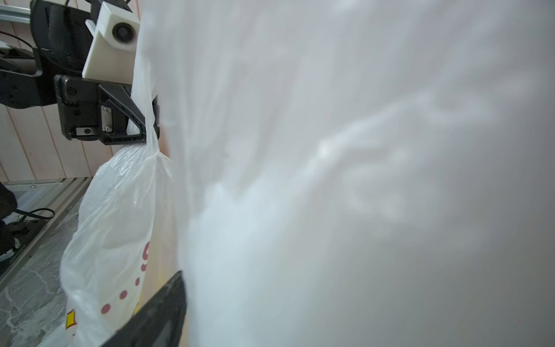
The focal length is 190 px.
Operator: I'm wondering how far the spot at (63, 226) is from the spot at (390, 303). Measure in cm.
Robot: 68.4 cm
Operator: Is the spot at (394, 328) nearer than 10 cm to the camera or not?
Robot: Yes
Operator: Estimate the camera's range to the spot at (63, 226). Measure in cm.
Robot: 47.9 cm
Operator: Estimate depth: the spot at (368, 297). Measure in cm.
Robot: 7.6 cm
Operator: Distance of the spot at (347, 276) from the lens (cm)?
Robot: 9.2 cm
